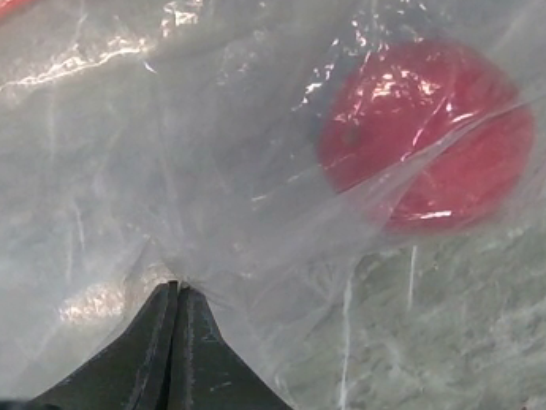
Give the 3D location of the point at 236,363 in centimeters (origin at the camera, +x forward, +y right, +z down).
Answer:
(9.7, -0.6, 2.5)

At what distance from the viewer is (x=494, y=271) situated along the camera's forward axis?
30.6 cm

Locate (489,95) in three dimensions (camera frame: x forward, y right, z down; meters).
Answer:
(0.288, 0.096, -0.048)

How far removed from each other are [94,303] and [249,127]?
10.8cm

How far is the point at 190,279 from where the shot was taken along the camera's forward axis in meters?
0.288

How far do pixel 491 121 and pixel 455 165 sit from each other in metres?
0.025

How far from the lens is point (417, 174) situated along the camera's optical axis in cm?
29.1

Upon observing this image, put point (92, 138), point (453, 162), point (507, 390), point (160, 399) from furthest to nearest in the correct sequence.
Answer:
1. point (507, 390)
2. point (453, 162)
3. point (92, 138)
4. point (160, 399)

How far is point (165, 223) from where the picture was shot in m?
0.279

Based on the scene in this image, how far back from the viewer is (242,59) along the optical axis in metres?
0.270

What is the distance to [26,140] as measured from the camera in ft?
0.863

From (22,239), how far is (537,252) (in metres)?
0.241

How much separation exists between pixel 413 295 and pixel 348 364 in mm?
46

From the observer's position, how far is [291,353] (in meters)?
0.301

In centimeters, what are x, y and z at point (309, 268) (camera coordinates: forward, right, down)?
(29.3, 1.6, 3.0)

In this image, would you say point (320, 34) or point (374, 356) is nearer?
point (320, 34)

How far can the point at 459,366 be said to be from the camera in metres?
0.314

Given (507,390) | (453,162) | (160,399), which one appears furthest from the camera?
(507,390)

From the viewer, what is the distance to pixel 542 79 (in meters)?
0.290

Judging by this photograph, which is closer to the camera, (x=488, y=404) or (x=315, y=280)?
(x=315, y=280)

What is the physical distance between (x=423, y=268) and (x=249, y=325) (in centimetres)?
8.7

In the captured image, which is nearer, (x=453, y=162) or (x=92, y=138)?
(x=92, y=138)

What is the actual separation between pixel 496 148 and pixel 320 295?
0.342 ft
